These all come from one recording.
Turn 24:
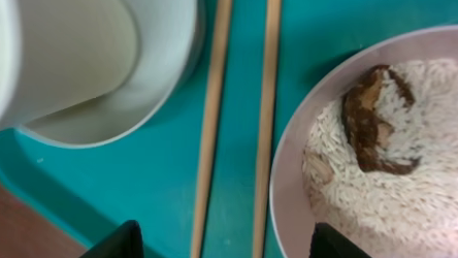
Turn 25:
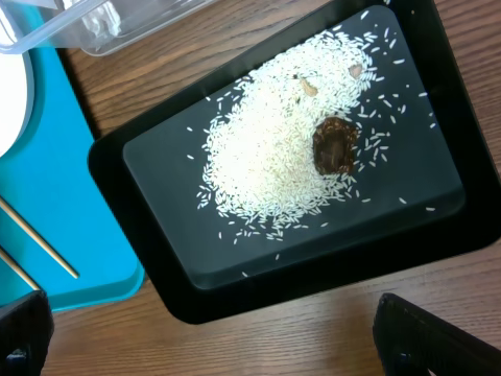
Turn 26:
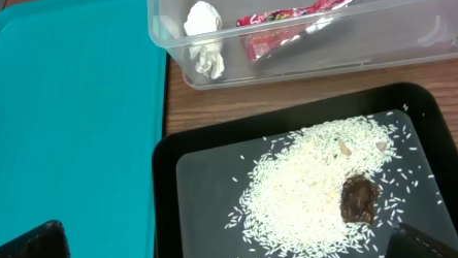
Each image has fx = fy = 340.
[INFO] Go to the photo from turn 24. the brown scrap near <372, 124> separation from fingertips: 0.07 m
